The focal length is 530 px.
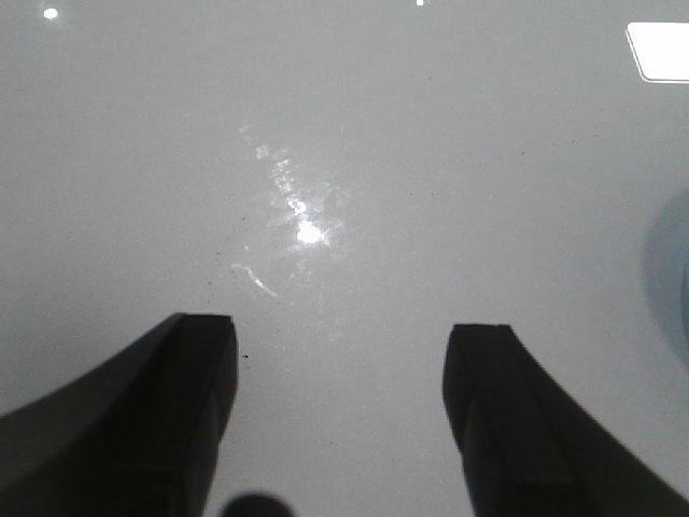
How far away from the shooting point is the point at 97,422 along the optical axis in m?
0.075

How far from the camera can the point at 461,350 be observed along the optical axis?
0.338 ft

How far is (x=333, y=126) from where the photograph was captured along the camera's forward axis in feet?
1.268

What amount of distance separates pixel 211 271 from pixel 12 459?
263 millimetres

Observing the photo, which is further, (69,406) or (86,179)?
(86,179)

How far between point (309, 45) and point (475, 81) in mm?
135

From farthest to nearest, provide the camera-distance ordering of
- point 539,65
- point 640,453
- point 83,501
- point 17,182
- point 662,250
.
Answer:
point 539,65
point 17,182
point 662,250
point 640,453
point 83,501

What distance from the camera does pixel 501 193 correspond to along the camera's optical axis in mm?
358

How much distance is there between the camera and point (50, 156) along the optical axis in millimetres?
371

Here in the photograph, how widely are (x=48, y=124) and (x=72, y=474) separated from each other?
1.250ft

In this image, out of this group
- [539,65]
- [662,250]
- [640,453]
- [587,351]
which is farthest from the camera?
[539,65]

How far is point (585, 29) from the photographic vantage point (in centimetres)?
44.0

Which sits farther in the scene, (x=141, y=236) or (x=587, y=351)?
(x=141, y=236)

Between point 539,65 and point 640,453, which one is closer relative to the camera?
point 640,453

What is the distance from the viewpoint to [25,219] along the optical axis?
346mm

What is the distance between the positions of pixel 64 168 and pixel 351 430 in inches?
10.27

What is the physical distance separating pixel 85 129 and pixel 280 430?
0.257 m

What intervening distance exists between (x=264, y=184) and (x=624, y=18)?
0.337 meters

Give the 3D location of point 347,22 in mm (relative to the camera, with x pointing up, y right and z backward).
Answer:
(178, 1, -444)

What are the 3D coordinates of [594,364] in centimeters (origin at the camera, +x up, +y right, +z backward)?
(-7.4, 14.1, -30.1)

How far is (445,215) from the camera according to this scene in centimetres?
34.9

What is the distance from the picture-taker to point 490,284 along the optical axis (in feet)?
1.065

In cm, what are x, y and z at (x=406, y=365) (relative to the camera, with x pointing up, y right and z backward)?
(-7.4, 3.5, -30.0)
